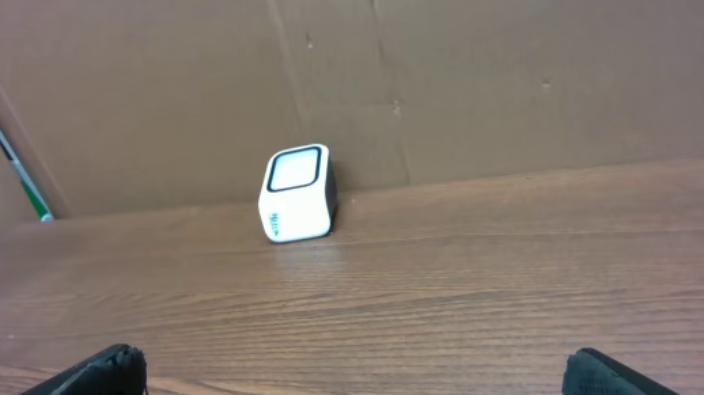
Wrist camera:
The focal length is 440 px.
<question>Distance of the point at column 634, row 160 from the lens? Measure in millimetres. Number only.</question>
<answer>556</answer>
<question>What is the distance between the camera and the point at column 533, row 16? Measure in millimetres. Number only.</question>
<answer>518</answer>
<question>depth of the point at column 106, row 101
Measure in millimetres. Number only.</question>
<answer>786</answer>
